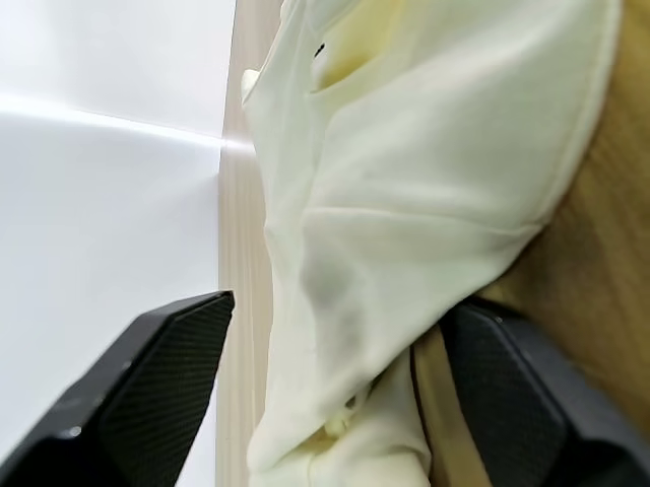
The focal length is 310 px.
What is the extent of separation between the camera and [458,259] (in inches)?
2.95

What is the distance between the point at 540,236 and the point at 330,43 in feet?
0.317

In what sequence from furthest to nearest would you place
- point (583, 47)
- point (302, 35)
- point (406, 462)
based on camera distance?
point (302, 35) > point (406, 462) > point (583, 47)

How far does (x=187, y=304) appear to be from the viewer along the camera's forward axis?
78mm

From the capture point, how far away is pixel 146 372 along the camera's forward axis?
0.193 feet

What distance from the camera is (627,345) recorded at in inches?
2.43

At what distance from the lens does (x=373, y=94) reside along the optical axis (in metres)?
0.092

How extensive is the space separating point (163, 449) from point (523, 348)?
2.98 inches

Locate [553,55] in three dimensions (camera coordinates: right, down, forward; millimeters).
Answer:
(48, -45, 66)

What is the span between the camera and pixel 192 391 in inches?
2.98

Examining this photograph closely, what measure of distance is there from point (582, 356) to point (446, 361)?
0.033m

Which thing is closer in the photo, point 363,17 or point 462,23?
point 462,23

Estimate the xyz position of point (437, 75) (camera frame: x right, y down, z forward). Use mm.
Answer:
(26, -46, 76)

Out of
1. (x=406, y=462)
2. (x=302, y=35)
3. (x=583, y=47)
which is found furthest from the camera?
(x=302, y=35)

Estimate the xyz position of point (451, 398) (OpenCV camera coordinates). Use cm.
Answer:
(3.6, 4.0, 9.1)

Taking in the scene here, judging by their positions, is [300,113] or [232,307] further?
[300,113]

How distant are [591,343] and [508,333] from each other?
2.1 cm

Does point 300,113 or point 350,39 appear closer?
point 350,39

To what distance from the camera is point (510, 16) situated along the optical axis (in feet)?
0.215

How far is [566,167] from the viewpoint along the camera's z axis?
0.071 meters

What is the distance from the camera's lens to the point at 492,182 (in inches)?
2.73

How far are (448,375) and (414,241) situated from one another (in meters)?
0.042

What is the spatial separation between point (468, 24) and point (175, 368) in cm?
10.4
